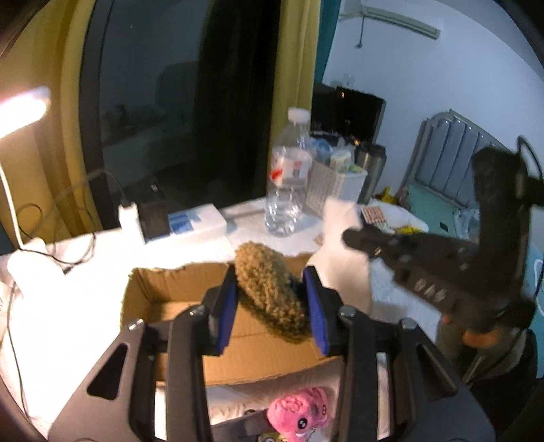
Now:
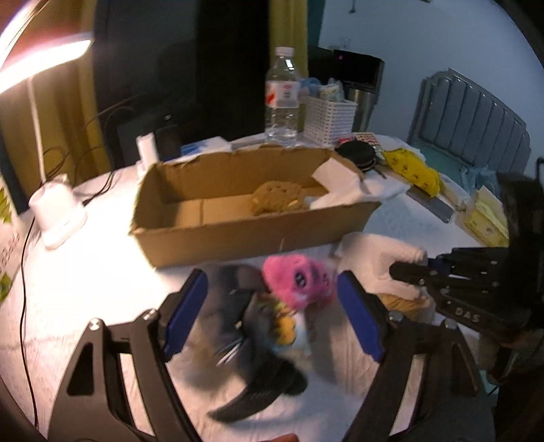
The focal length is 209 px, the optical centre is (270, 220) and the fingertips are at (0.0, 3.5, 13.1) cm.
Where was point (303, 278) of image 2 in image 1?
[305, 421]
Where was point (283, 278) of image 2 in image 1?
[287, 425]
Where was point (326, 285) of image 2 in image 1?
[324, 414]
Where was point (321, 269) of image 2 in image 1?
[321, 404]
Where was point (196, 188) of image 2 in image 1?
[183, 292]
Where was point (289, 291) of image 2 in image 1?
[292, 433]
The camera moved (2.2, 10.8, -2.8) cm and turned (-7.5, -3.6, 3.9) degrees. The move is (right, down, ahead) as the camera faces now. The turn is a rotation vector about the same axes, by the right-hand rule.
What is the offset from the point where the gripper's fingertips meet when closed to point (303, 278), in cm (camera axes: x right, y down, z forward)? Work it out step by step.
Same point in image 1: (305, 421)
Lens distortion: too large to triangulate
Estimated depth ≈ 16.1 cm
Right of the camera ≈ 2.7 cm
Down from the camera ≈ 4.7 cm
From the fingertips = (right, down, depth) - fingertips = (2.7, 4.7, 16.1) - (0.0, 3.5, 13.1) = (2.7, 1.2, 3.0) cm
Between the fingers? no
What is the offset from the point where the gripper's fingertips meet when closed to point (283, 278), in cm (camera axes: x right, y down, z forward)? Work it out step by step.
Same point in image 1: (287, 425)
Lens distortion: too large to triangulate
Estimated depth ≈ 15.5 cm
Right of the camera = (x - centre x) × depth / focal length = (283 - 270) × 15.5 / 209 = 1.0 cm
Down from the camera = (y - centre y) × depth / focal length = (278 - 220) × 15.5 / 209 = 4.3 cm
From the fingertips = (right, down, depth) - fingertips = (1.0, 4.3, 15.5) - (0.0, 3.5, 13.1) = (1.0, 0.8, 2.4) cm
Between the fingers? no
